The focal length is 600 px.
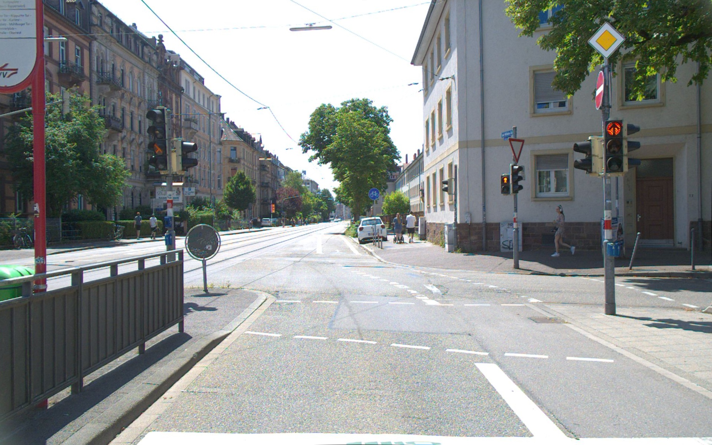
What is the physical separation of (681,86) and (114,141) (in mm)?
46379

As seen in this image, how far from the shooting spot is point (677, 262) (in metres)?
17.1

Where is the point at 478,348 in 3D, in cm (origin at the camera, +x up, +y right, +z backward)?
(-151, 143, -737)

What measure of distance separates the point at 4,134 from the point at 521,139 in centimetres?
3232

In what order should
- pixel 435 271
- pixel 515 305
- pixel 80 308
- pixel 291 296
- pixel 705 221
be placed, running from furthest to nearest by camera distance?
pixel 705 221 > pixel 435 271 > pixel 291 296 > pixel 515 305 > pixel 80 308

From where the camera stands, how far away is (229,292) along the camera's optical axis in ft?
38.5

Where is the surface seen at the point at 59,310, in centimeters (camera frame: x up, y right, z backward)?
(-65, -225, -445)

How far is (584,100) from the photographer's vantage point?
71.1ft

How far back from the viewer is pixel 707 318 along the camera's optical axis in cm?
903

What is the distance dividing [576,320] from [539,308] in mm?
1262

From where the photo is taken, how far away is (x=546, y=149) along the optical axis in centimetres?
2219

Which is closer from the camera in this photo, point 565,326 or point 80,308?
point 80,308

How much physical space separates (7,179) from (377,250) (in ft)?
73.2

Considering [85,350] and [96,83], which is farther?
[96,83]

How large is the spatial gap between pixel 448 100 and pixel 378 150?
25686 mm

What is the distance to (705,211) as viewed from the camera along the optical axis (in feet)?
65.6

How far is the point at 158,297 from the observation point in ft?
21.7

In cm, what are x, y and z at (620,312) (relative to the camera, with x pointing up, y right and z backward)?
(-148, 432, -999)

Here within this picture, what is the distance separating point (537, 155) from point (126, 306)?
19.2 metres

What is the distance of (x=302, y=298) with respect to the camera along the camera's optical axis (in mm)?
11525

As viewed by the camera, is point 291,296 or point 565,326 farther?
point 291,296

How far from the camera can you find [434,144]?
30.3m

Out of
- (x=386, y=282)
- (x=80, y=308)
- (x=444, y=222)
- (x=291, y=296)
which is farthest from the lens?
(x=444, y=222)
